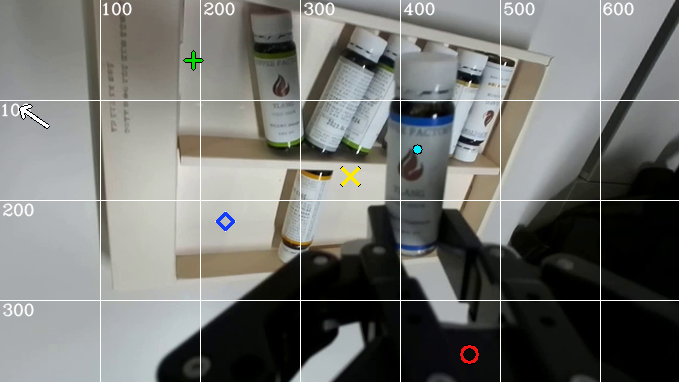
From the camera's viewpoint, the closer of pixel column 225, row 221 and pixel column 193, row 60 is pixel column 193, row 60.
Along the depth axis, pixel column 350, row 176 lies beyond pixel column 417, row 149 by 16 centimeters.
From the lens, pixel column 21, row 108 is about 21 centimeters away.
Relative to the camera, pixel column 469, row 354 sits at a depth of 9 centimeters.
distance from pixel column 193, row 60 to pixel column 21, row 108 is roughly 9 centimeters
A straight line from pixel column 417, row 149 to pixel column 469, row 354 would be 8 centimeters long.
